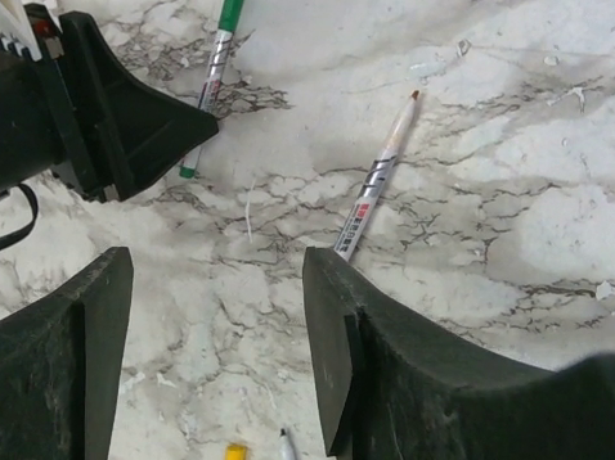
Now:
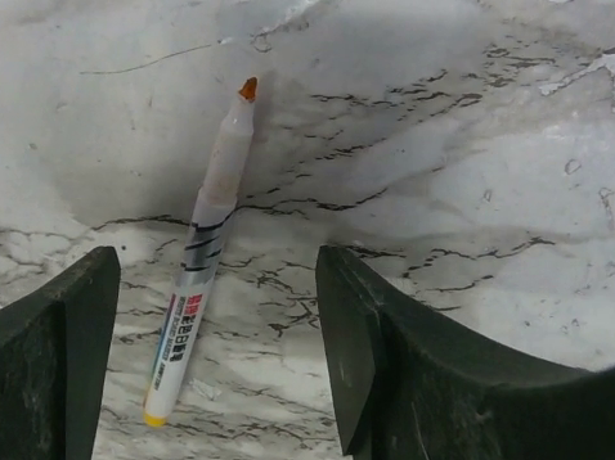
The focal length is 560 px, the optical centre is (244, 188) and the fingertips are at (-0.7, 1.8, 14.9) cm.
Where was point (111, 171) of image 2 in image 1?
[340, 141]
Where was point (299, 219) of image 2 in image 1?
[427, 170]
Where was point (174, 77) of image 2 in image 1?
[382, 95]
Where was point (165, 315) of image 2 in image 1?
[340, 233]
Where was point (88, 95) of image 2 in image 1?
[340, 103]
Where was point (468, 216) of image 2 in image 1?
[514, 169]
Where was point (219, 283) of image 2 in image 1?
[377, 210]
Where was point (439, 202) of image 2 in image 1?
[499, 161]
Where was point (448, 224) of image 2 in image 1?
[504, 174]
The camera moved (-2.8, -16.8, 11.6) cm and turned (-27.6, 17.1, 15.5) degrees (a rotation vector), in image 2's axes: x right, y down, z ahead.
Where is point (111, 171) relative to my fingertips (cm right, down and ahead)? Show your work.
In image 1: (340, 141)
Lens distortion: small
Without the rotation = (340, 141) rotated by (27.6, -17.1, -15.5) degrees = (111, -171)
Disparity in y = -171 − 171 = -342 px
Pixels from centre = -171 − 188 = -359 px
Depth = (focal length × move down − pixels from centre × move ahead) ÷ disparity = (560 × (-16.8) − (-359) × 11.6) ÷ (-342) = (-9408 − (-4164.4)) ÷ (-342) = -5243.6 ÷ (-342) = 15.3 cm
Right of the camera = (x − centre x) × depth ÷ focal length = (111 − 244) × 15.3 ÷ 560 = -3.6 cm
Down from the camera = (y − centre y) × depth ÷ focal length = (171 − 188) × 15.3 ÷ 560 = -0.5 cm
From the fingertips = (right, down, depth) − fingertips = (-3.6, -0.5, 15.3) − (-0.7, 1.8, 14.9) = (-2.9, -2.3, 0.4) cm
Between the fingers? no
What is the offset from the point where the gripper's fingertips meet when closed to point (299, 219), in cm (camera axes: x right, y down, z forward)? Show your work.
In image 1: (427, 170)
Lens distortion: small
Without the rotation = (427, 170) rotated by (27.6, -17.1, -15.5) degrees = (215, -151)
Disparity in y = -151 − 219 = -370 px
Pixels from centre = -151 − 188 = -339 px
Depth = (focal length × move down − pixels from centre × move ahead) ÷ disparity = (560 × (-16.8) − (-339) × 11.6) ÷ (-370) = (-9408 − (-3932.4)) ÷ (-370) = -5475.6 ÷ (-370) = 14.8 cm
Right of the camera = (x − centre x) × depth ÷ focal length = (299 − 244) × 14.8 ÷ 560 = 1.5 cm
Down from the camera = (y − centre y) × depth ÷ focal length = (219 − 188) × 14.8 ÷ 560 = 0.8 cm
From the fingertips = (right, down, depth) − fingertips = (1.5, 0.8, 14.8) − (-0.7, 1.8, 14.9) = (2.2, -1.0, -0.1) cm
Between the fingers? maybe
